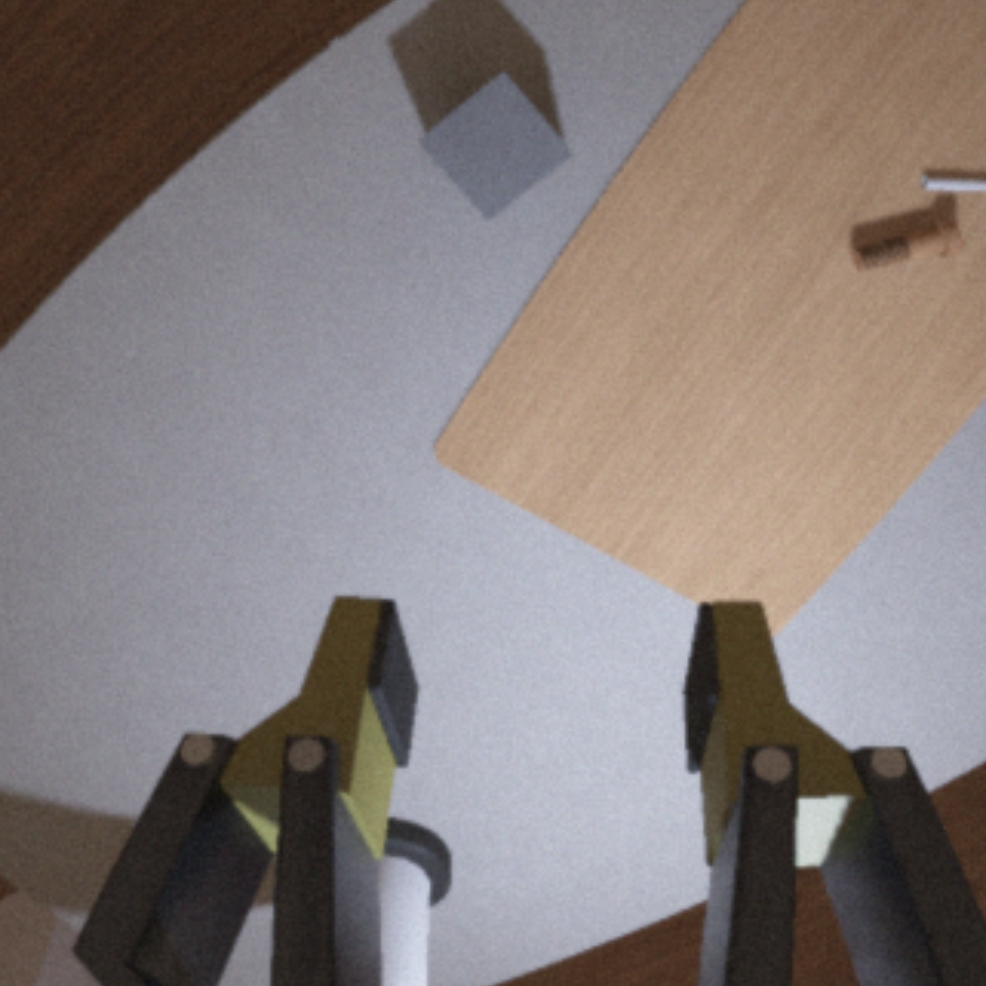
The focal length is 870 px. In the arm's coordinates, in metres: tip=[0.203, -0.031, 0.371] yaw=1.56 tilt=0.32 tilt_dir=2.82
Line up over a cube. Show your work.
Cube: pixel (496, 145)
Where the gripper would land: (512, 252)
Gap right in the picture ~ -0.006 m
Gap up in the picture ~ 0.052 m
Picture right, in the arm's axes = (cos(yaw), sin(yaw)) = (cos(1.56), sin(1.56)) = (0.011, 1.000)
Picture up, in the arm's axes = (-sin(yaw), cos(yaw)) = (-1.000, 0.011)
Move = gap right * picture right + gap up * picture up = -0.006 * (0.011, 1.000) + 0.052 * (-1.000, 0.011) = (-0.052, -0.005) m
New position = tip + move = (0.203, -0.031) + (-0.052, -0.005) = (0.151, -0.036) m
Distance to move = sqrt((-0.052)**2 + (-0.005)**2) = 0.052 m
Already lined up (within 0.02 m)? 0.052 >= 0.02, so no
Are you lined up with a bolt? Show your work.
Bolt: pixel (910, 247)
Where the gripper would land: (512, 252)
Gap right in the picture ~ 0.180 m
Gap up in the picture ~ 0.010 m
Picture right, in the arm's axes = (cos(yaw), sin(yaw)) = (cos(1.56), sin(1.56)) = (0.011, 1.000)
Picture up, in the arm's axes = (-sin(yaw), cos(yaw)) = (-1.000, 0.011)
Move = gap right * picture right + gap up * picture up = 0.180 * (0.011, 1.000) + 0.010 * (-1.000, 0.011) = (-0.008, 0.180) m
New position = tip + move = (0.203, -0.031) + (-0.008, 0.180) = (0.195, 0.149) m
Distance to move = sqrt((-0.008)**2 + 0.180**2) = 0.180 m
Lined up (within 0.02 m)? 0.180 >= 0.02, so no
